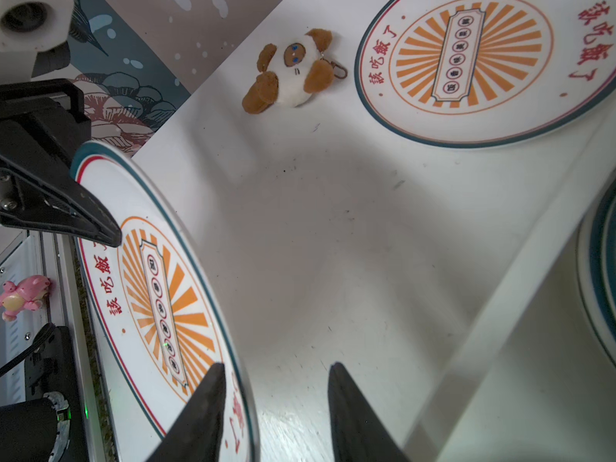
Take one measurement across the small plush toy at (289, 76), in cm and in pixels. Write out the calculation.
Physical size ≈ 6.4 cm
Opposite edges: (278, 45), (299, 104)
Apparent size = sqrt((299 - 278)^2 + (104 - 45)^2) = 63 px
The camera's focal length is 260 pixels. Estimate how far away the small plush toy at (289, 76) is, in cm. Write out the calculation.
Depth = focal length * physical size / apparent size = 260 * 6.4 / 63 = 26.4 cm
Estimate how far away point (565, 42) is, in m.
0.186
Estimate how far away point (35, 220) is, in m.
0.161
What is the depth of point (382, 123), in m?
0.211
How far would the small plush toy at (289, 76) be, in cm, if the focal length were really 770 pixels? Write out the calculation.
Depth = focal length * physical size / apparent size = 770 * 6.4 / 63 = 78.2 cm
